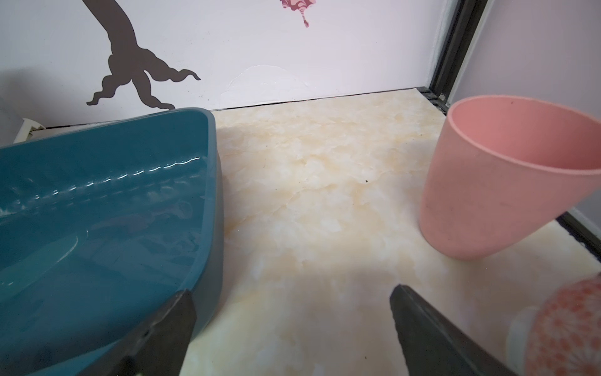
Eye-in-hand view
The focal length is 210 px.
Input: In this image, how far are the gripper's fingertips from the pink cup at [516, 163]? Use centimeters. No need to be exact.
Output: 13 centimeters.
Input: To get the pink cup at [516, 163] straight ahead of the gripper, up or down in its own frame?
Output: Up.
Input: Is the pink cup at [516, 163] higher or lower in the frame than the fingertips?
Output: Higher.
